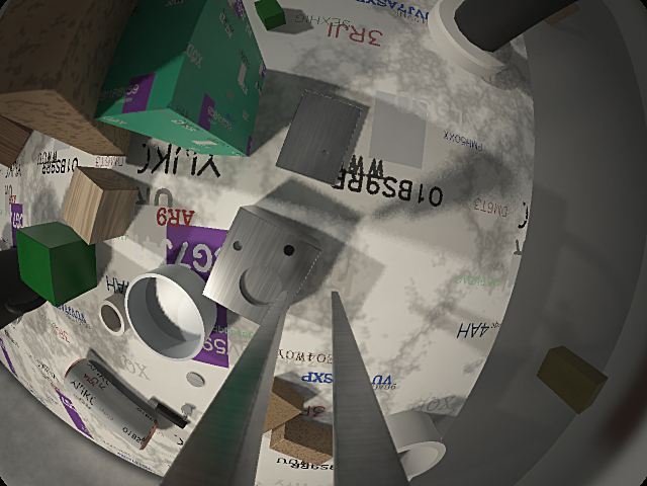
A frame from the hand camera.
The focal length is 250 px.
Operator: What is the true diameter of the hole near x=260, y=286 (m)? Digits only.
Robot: 0.03
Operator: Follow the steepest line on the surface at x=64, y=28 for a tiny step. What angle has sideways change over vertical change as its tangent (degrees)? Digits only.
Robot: 55
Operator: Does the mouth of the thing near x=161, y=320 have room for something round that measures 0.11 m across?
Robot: no
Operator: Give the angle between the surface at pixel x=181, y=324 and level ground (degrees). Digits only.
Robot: 0
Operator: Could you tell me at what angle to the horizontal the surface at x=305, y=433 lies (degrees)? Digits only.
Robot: 90
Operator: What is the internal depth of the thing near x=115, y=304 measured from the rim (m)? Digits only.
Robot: 0.02
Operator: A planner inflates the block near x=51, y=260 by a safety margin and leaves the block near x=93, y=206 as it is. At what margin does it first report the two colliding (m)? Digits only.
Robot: 0.02
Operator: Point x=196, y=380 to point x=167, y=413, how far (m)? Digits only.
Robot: 0.09
